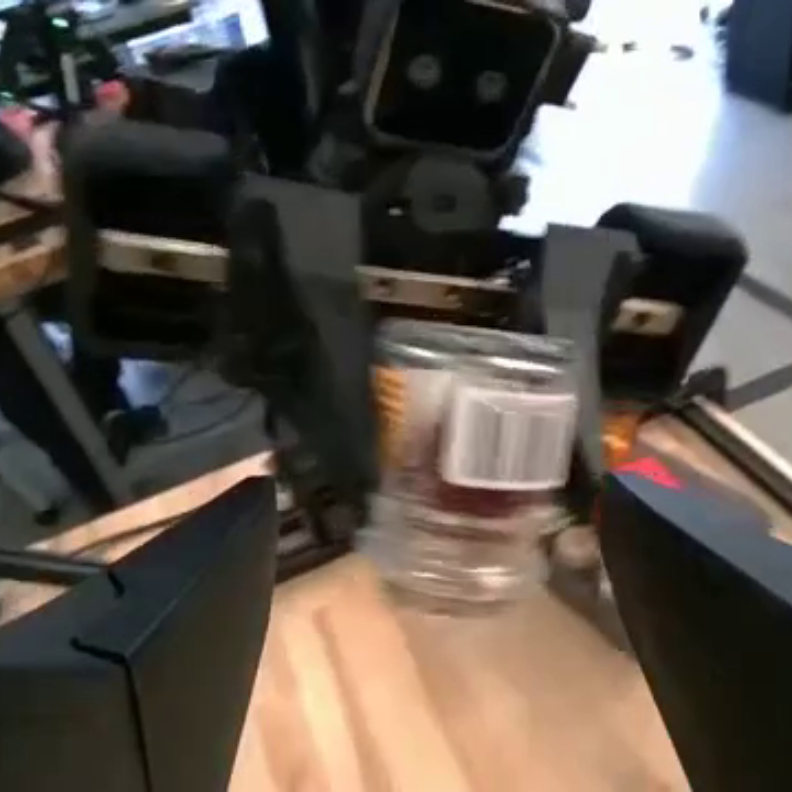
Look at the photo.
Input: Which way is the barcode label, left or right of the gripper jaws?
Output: Right.
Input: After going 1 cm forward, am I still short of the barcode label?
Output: Yes.
